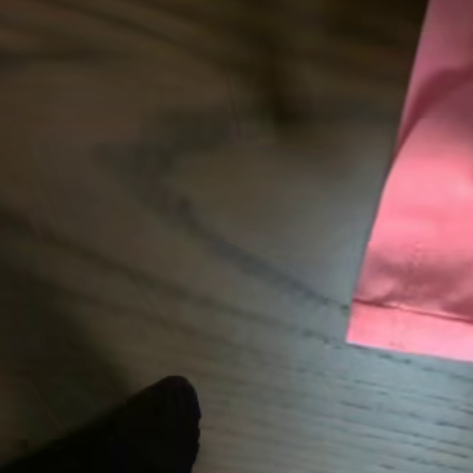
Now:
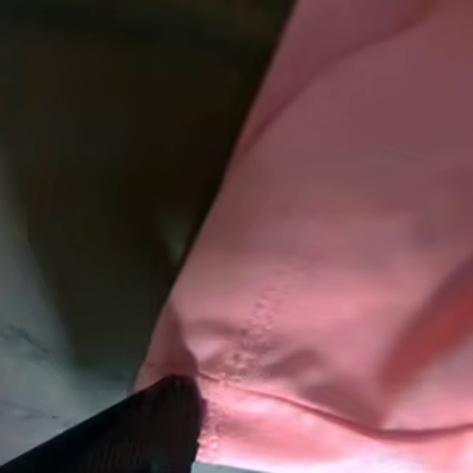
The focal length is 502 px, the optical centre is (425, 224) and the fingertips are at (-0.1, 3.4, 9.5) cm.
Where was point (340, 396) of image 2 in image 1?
[472, 307]
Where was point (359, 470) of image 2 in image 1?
out of view
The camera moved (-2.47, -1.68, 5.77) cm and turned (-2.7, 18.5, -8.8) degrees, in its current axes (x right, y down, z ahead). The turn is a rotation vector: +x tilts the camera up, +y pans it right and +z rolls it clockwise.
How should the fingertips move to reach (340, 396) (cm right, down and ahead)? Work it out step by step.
Match in image 1: (472, 307)
Lens distortion: small
With the camera's turn undone = (472, 307) rotated by (2.7, -18.5, 8.8) degrees = (297, 278)
Disparity in y = 278 - 396 = -118 px
Pixels from centre = 278 - 224 = 54 px
Depth = (focal length * move down - pixels from centre * move ahead) / disparity = (502 * (-1.68) - 54 * 5.77) / (-118) = (-843.36 - 311.58) / (-118) = -1154.94 / (-118) = 9.8 cm
Right of the camera = (x - centre x) * depth / focal length = (340 - 425) * 9.8 / 502 = -1.7 cm
Down from the camera = (y - centre y) * depth / focal length = (396 - 224) * 9.8 / 502 = 3.4 cm
Offset = (right, down, depth) - fingertips = (-1.7, 3.4, 9.8) - (-0.1, 3.4, 9.5) = (-1.6, 0.0, 0.3) cm
Between the fingers? yes
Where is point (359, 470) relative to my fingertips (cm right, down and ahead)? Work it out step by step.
Match in image 1: out of view, so can't triangulate
Depth ≈ 10.4 cm
Right of the camera = (x - centre x) * depth / focal length = (359 - 425) * 10.4 / 502 = -1.4 cm
Down from the camera = (y - centre y) * depth / focal length = (470 - 224) * 10.4 / 502 = 5.1 cm
Offset = (right, down, depth) - fingertips = (-1.4, 5.1, 10.4) - (-0.1, 3.4, 9.5) = (-1.3, 1.7, 0.9) cm
Between the fingers? no
